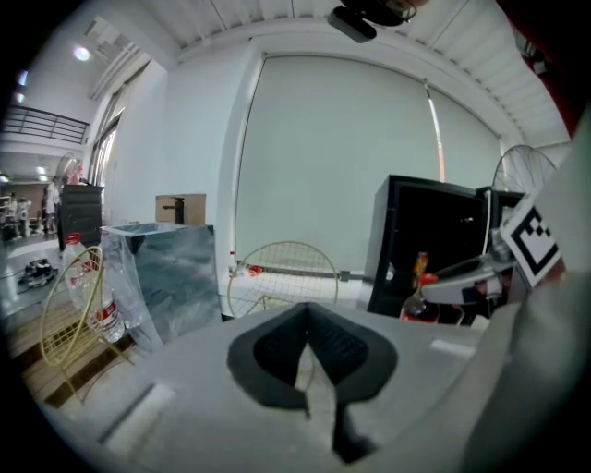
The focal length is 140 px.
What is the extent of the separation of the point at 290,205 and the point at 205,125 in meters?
0.862

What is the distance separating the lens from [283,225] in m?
0.986

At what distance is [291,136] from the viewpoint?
2.898 feet

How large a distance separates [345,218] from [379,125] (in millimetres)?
788

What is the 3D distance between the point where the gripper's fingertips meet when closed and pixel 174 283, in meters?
0.744

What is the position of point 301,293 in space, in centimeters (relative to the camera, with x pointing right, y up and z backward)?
(1.3, -39.3, -87.9)

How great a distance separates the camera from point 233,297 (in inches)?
34.17

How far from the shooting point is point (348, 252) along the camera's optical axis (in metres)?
0.976

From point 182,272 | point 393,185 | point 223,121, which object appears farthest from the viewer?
point 223,121

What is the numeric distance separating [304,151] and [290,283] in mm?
957

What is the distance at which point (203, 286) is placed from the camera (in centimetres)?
71.4

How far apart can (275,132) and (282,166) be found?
0.929 ft

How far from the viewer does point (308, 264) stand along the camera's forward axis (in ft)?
3.343

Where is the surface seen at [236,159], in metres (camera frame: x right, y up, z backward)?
(-0.467, 0.561, -0.909)

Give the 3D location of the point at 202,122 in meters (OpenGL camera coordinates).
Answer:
(-0.695, 0.806, -0.711)

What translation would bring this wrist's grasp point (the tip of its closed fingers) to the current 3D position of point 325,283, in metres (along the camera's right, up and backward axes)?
(0.190, -0.319, -0.904)

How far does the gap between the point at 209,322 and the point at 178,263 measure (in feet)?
1.609

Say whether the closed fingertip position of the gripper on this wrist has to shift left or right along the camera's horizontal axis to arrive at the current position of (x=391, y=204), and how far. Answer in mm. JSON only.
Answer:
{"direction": "right", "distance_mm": 266}

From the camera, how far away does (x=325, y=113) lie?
0.833 meters

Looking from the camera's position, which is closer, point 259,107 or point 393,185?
point 393,185

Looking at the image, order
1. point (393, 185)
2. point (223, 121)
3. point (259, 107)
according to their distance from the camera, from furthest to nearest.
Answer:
point (259, 107) > point (223, 121) > point (393, 185)

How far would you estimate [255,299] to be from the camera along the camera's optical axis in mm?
858

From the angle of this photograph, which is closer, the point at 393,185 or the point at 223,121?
the point at 393,185

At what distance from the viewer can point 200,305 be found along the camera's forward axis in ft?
2.221

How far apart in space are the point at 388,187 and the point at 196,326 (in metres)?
1.128

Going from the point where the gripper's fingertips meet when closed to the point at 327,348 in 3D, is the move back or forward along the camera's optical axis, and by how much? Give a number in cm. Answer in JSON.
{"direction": "back", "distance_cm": 3.2}

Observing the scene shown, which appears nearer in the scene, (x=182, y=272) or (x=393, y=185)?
(x=393, y=185)
